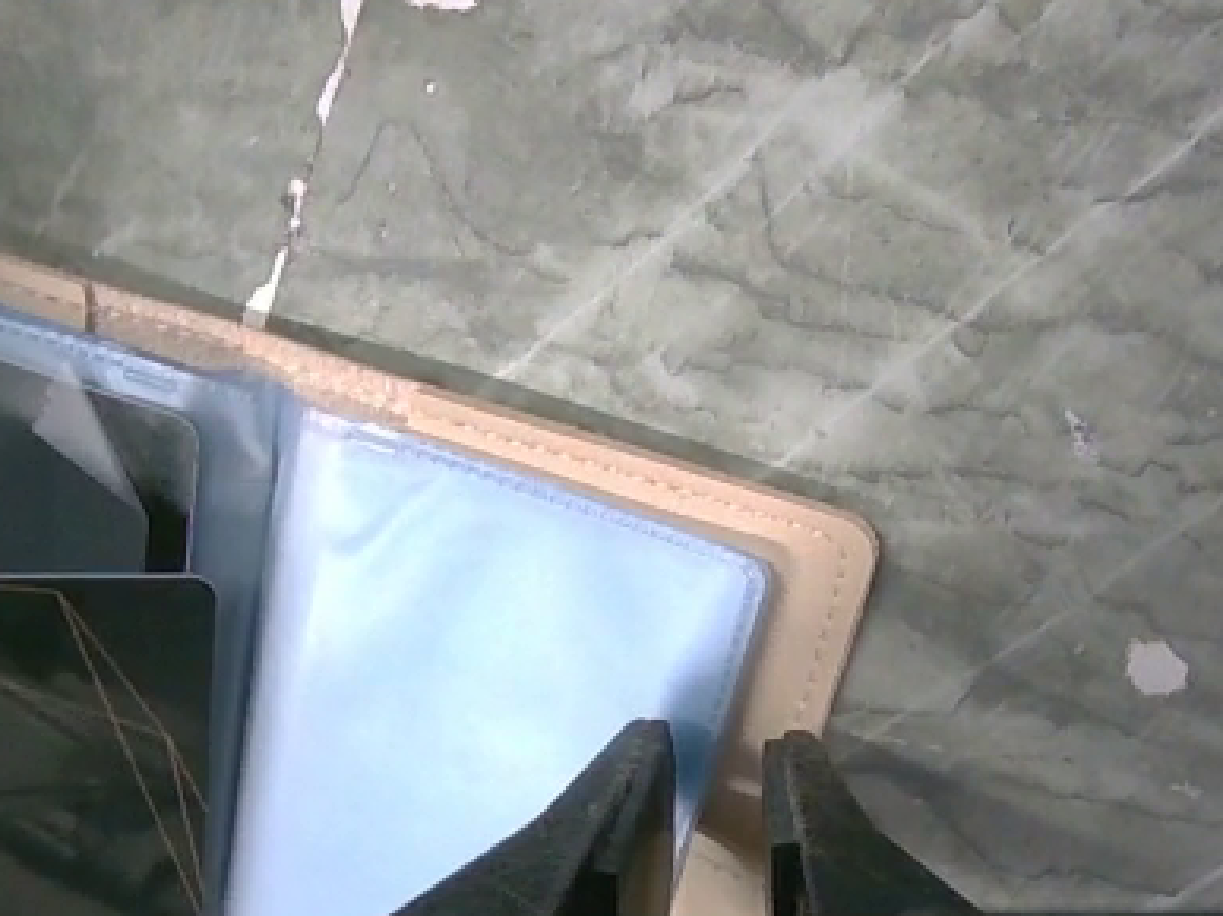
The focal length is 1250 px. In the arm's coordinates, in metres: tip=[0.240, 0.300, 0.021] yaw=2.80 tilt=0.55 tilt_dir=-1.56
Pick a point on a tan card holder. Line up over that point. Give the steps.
Tan card holder: pixel (816, 548)
Where the gripper would land: (755, 710)
Error right in the picture ≈ 0.007 m
Error up in the picture ≈ 0.022 m
Picture right, in the arm's axes = (cos(yaw), sin(yaw)) = (cos(2.80), sin(2.80)) = (-0.942, 0.335)
Picture up, in the arm's axes = (-sin(yaw), cos(yaw)) = (-0.335, -0.942)
Move = error right × picture right + error up × picture up = 0.007 × (-0.942, 0.335) + 0.022 × (-0.335, -0.942) = (-0.014, -0.018) m
New position = tip + move = (0.240, 0.300) + (-0.014, -0.018) = (0.226, 0.282) m
Length of the move = √((-0.014)² + (-0.018)²) = 0.023 m
Lined up already (within 0.02 m)? 0.023 ≥ 0.02, so no
